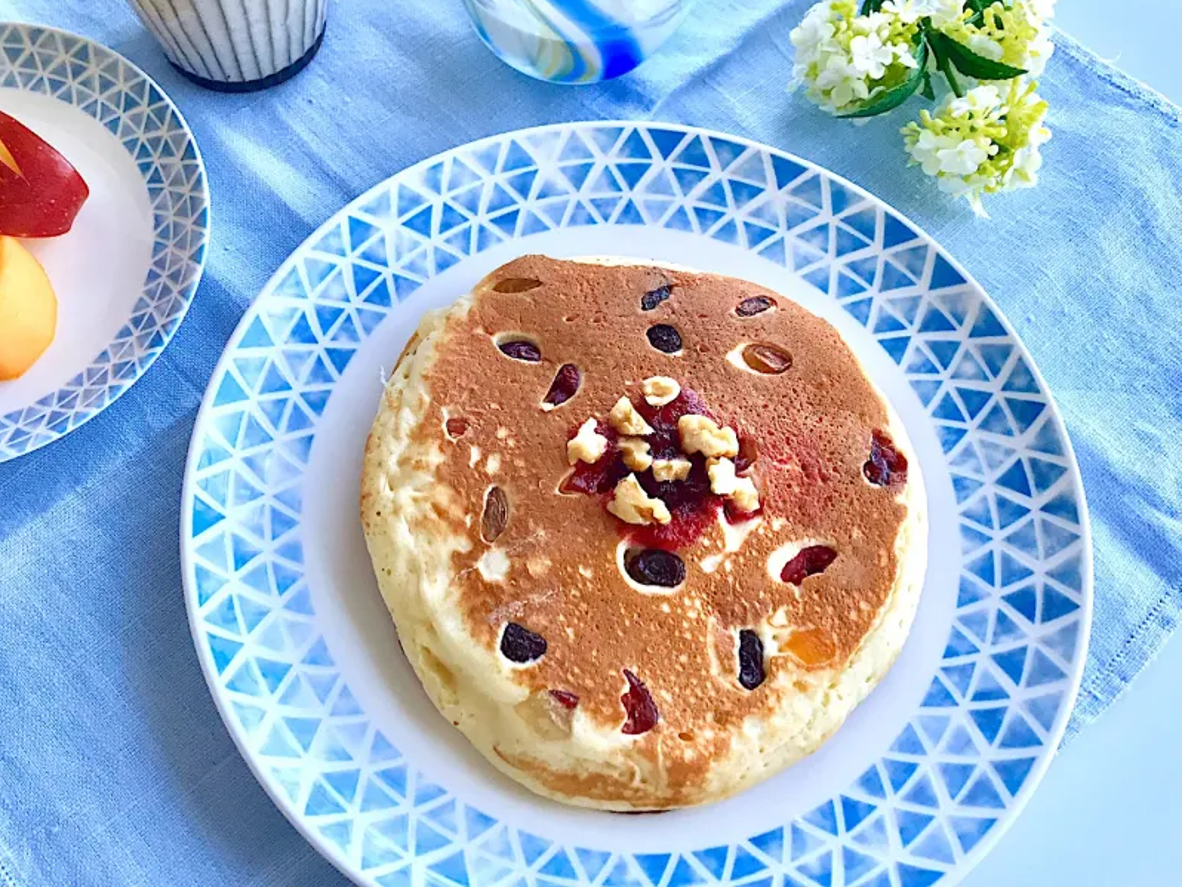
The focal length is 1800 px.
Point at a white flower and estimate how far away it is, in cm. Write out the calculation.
Location: (982, 141)
Edges: (920, 166), (1047, 108)
Span in pixels = √((1047 - 920)² + (166 - 108)²) = 140 px
Physical span ≈ 4.3 cm
Distance = focal length × physical span / span in pixels = 1800 × 4.3 / 140 = 55.3 cm
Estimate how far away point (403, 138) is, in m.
0.58
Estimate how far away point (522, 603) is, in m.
0.47
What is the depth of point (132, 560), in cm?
51.5
